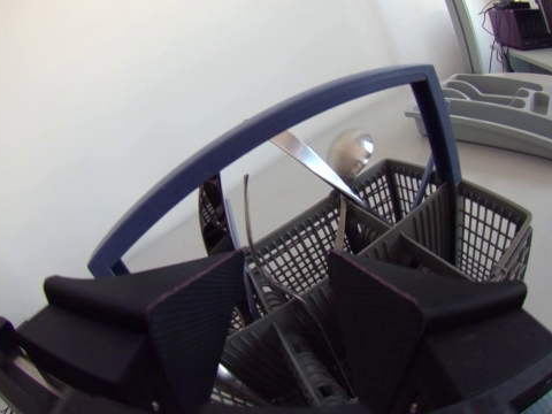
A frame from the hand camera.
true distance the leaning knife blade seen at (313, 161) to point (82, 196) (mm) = 593
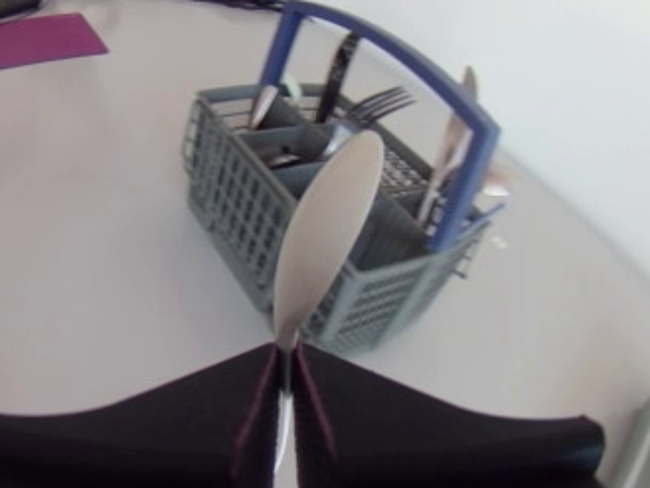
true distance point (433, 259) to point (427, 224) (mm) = 72
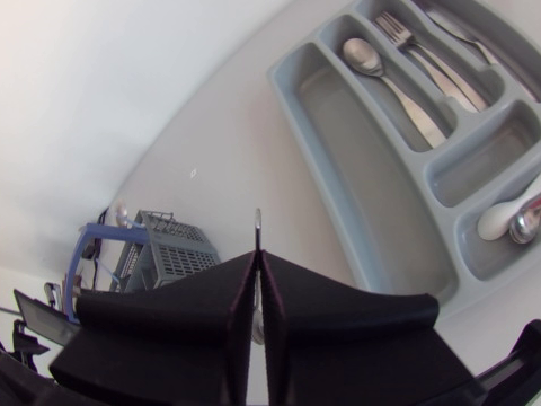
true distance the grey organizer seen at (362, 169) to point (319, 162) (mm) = 50
